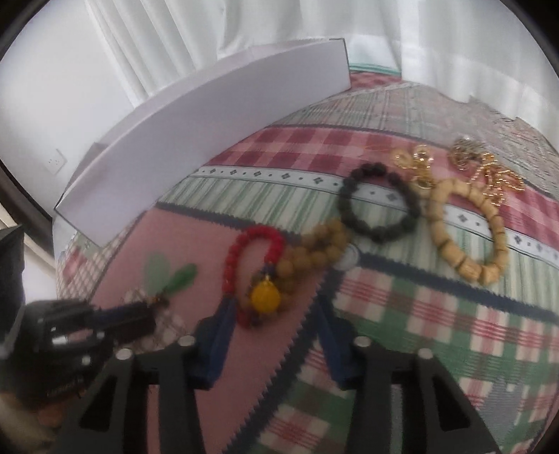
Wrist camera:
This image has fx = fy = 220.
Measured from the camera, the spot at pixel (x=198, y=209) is 22 cm away.
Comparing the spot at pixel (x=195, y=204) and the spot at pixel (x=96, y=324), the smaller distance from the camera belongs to the spot at pixel (x=96, y=324).
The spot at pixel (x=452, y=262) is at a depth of 11 cm.
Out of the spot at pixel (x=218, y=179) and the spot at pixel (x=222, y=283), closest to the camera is the spot at pixel (x=222, y=283).
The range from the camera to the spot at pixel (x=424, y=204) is 15 cm.
